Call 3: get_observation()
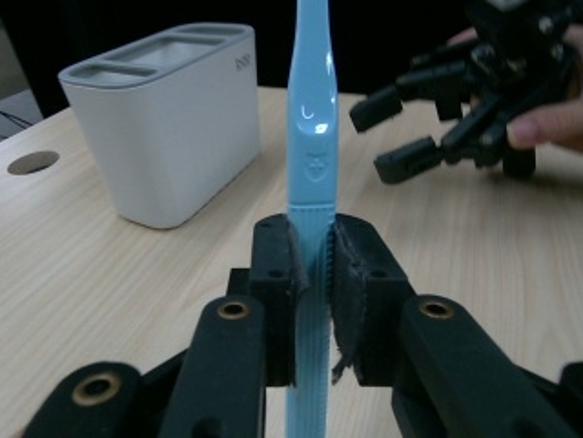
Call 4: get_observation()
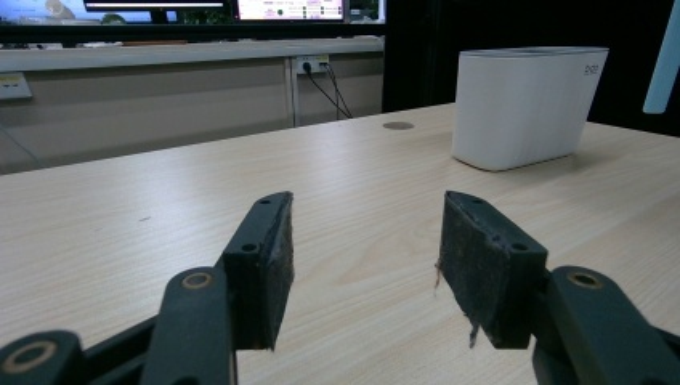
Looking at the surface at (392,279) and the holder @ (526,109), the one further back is the holder @ (526,109).
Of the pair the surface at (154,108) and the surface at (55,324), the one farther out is the surface at (154,108).
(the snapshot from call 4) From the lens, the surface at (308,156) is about 410 millimeters away.
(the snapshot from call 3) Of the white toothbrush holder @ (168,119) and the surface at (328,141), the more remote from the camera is the white toothbrush holder @ (168,119).
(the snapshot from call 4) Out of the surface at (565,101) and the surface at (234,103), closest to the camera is the surface at (565,101).
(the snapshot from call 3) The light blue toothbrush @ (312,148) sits 85 millimeters from the camera.
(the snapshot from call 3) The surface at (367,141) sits 397 millimeters from the camera.
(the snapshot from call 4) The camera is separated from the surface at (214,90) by 1479 millimeters.
